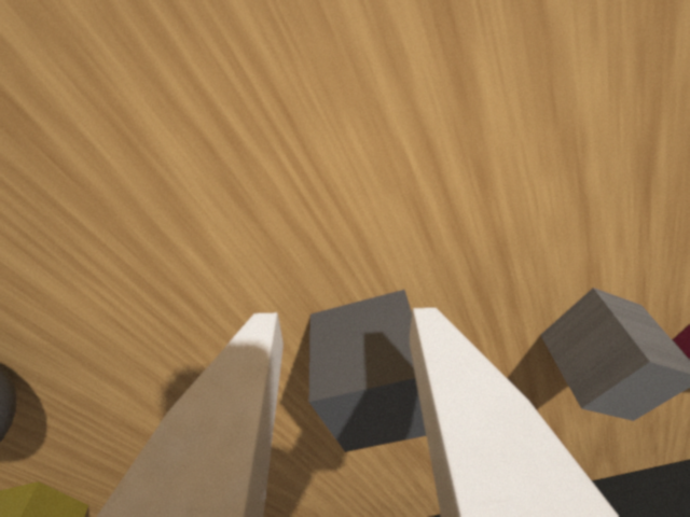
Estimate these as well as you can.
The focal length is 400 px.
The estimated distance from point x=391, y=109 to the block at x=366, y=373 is 3.8 inches.
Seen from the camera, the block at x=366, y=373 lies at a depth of 6.1 inches.
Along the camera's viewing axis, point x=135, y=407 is 9.1 inches out.
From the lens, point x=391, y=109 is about 5.1 inches away.
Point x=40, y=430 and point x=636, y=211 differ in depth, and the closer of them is point x=636, y=211.
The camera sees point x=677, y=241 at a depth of 6.8 inches.
